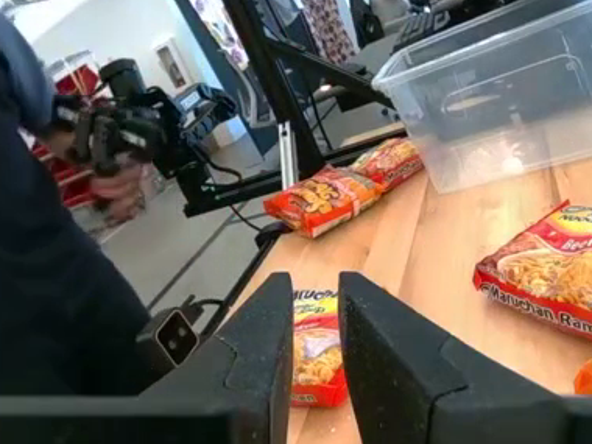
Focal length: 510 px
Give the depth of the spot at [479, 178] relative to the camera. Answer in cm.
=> About 56.5cm.
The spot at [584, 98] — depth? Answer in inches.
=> About 18.6in.
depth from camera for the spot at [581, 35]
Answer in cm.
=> About 43.8cm.
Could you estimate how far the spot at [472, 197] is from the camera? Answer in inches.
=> About 21.8in.
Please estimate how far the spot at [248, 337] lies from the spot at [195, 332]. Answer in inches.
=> About 18.0in.
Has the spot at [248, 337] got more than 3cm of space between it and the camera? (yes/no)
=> Yes.
